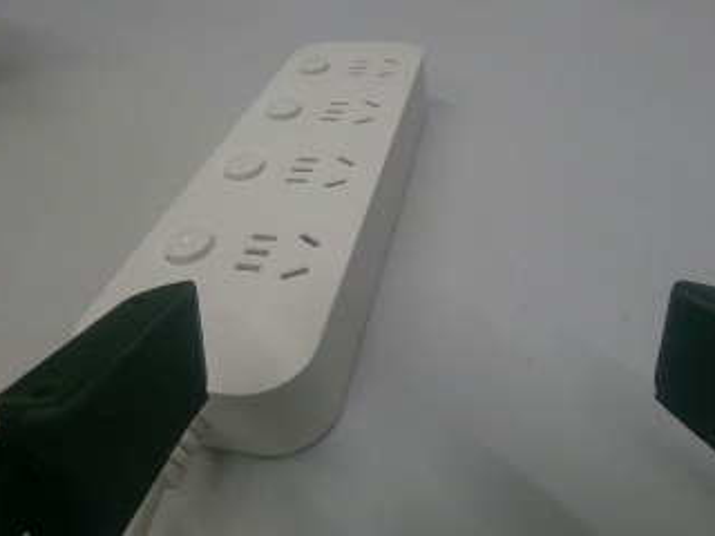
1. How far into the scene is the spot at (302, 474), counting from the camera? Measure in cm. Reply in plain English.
It's roughly 12.7 cm from the lens.
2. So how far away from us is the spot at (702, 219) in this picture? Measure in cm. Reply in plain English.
About 17.8 cm from the camera.
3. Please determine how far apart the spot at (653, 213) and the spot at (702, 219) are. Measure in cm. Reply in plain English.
I'd say 1.7 cm.
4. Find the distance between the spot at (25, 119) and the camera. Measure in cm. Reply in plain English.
I'd estimate 29.3 cm.
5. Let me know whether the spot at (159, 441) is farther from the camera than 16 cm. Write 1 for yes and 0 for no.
0
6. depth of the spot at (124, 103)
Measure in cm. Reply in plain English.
29.5 cm from the camera.
